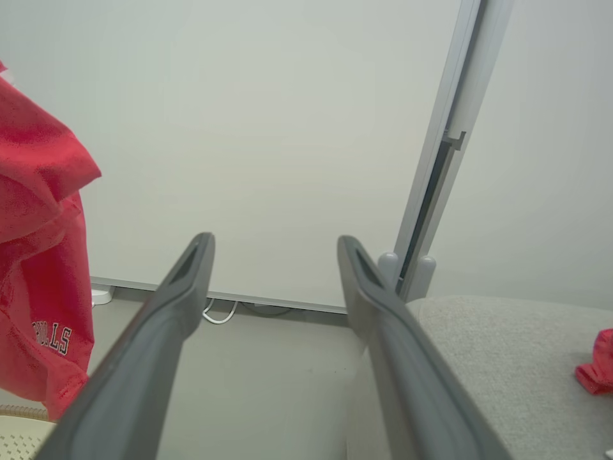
Input: Point (x=328, y=52) nearer to the lens than point (x=205, y=384)?
Output: Yes
Input: Is the camera more than 700 mm away from point (x=172, y=443)?
Output: No
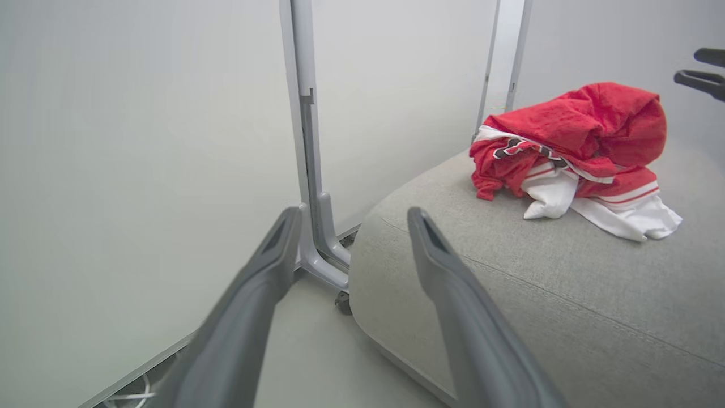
Input: Point (x=455, y=131) nearer to the lens than point (x=552, y=302)?
Output: No
Input: Is the camera more than 100 mm away from point (x=594, y=352)?
Output: Yes
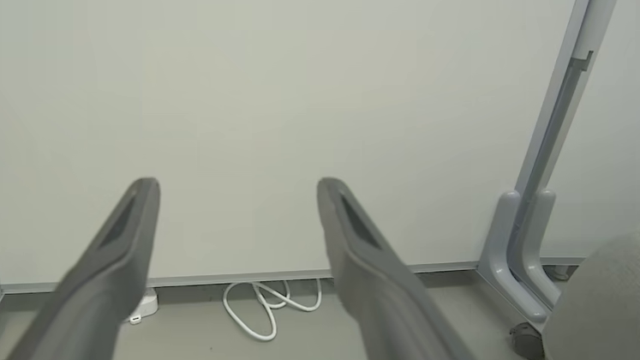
Input: Point (x=284, y=79) nearer to the lens than point (x=515, y=133)?
Output: Yes
Input: Is the camera more than 2000 mm away from point (x=420, y=177)?
Output: No
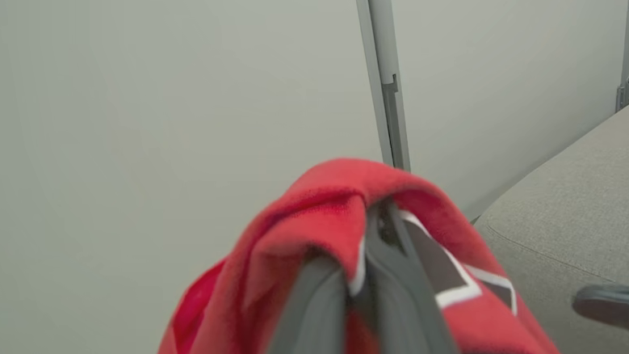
Input: Is the camera more than 200 mm away from point (x=84, y=141)?
Output: Yes
